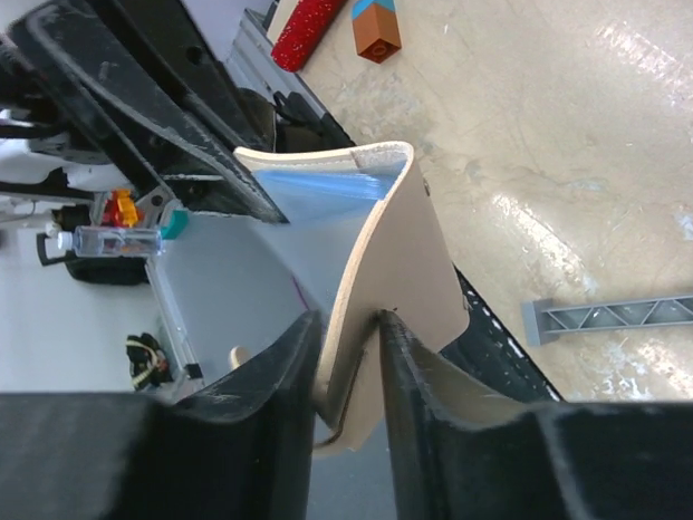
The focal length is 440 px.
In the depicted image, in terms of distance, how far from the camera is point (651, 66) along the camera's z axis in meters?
0.28

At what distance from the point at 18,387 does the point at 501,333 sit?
2572mm

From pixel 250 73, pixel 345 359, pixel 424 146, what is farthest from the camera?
pixel 250 73

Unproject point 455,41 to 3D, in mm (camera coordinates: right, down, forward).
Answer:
(96, -191, 384)

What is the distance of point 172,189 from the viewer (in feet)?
0.71

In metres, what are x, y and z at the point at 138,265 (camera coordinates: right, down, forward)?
(-1.317, 0.032, 2.790)

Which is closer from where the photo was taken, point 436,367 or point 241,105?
point 436,367

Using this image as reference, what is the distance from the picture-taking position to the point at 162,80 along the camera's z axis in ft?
0.59

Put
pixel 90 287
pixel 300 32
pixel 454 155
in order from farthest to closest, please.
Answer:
1. pixel 90 287
2. pixel 300 32
3. pixel 454 155

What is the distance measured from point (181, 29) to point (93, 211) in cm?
145.9

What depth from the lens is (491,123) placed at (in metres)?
0.36

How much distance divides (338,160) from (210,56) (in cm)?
10.2

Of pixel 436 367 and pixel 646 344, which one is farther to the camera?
pixel 646 344

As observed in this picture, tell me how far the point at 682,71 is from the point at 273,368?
0.31 meters

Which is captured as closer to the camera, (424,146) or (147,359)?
(424,146)

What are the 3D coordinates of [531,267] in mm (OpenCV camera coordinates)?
(143, 6, 335)

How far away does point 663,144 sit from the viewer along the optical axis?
27.0 centimetres

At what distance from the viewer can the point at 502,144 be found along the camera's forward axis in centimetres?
35.2

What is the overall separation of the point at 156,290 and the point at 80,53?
0.83m

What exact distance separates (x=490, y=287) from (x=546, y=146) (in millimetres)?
117

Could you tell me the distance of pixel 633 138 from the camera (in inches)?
11.14

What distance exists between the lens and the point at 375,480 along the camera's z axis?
0.45m

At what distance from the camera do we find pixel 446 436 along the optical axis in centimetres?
6.0
